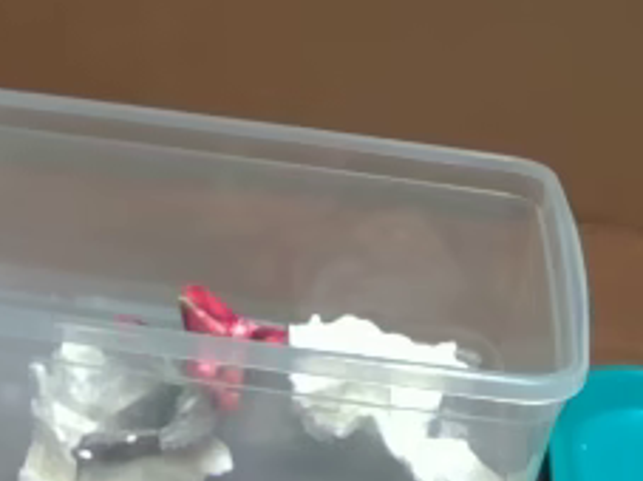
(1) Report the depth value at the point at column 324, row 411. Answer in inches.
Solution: 10.3 in or so.
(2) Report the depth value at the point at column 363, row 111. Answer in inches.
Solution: 23.9 in or so.
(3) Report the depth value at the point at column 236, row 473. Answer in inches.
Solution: 10.9 in or so.
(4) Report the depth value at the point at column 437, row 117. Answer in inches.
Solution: 23.7 in or so.
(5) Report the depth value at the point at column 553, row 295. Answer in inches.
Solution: 12.1 in or so.
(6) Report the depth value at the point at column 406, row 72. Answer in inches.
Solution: 23.3 in or so.
